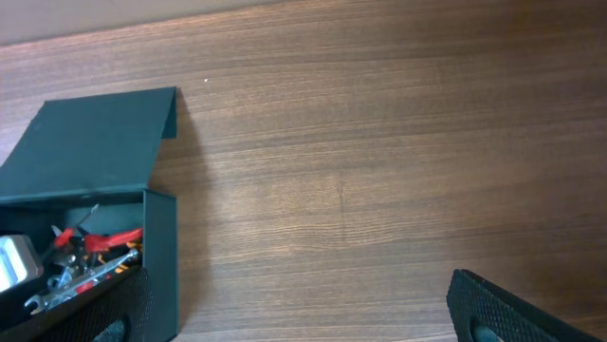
left or right the lid seen at (x=85, y=151):
left
